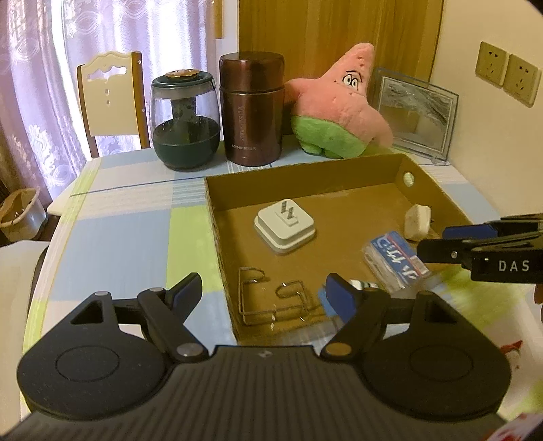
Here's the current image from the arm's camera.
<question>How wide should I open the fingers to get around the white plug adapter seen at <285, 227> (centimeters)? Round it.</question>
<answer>Probably around 6 cm.</answer>
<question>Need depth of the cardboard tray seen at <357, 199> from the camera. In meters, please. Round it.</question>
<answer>Roughly 0.39 m from the viewpoint.</answer>
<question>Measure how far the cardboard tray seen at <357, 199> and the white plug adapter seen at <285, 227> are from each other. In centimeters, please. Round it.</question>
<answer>Best guess: 15 cm.</answer>
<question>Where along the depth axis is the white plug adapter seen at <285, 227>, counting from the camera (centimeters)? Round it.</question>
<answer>Approximately 30 cm.</answer>
